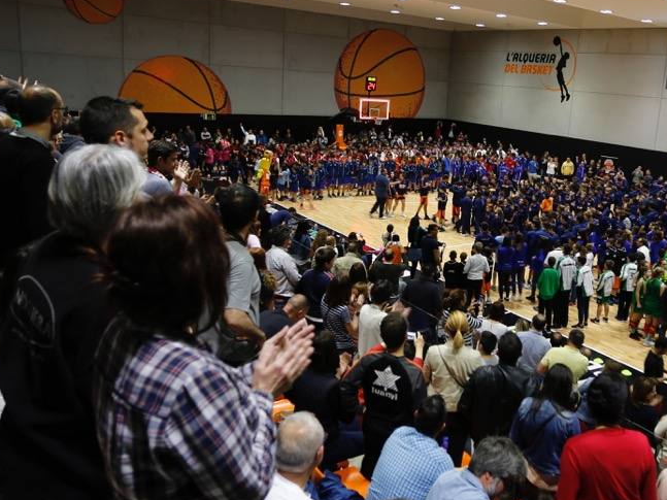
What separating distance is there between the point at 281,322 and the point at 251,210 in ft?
5.56

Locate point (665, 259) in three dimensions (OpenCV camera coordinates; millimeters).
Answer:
(5659, 174, 10182)

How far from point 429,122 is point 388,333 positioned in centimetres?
2756

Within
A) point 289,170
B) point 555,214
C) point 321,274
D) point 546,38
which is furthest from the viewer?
point 546,38

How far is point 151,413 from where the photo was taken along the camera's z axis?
1.33 metres

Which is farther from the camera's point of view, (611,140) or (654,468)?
(611,140)

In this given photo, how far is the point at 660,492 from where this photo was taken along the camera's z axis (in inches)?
119

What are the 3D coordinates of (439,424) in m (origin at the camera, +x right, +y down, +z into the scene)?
(0.58, 0.94, 3.46)

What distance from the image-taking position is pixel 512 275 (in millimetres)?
11339

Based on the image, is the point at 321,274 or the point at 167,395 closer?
the point at 167,395

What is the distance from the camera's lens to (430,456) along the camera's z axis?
3156mm

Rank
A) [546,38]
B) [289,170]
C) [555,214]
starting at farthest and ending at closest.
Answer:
[546,38]
[289,170]
[555,214]

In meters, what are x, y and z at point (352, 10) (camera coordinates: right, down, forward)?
(0.81, -9.51, 25.30)

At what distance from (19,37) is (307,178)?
1055cm

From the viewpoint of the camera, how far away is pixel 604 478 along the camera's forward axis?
2.69m

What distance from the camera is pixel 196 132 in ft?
81.1

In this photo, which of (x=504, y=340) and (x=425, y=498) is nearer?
(x=425, y=498)

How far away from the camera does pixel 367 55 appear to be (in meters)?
28.0

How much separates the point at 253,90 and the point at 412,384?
23.0m

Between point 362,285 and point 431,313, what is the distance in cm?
84

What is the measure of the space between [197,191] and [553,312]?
19.3ft

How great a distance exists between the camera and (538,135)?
86.0 feet

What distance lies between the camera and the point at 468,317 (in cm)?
696
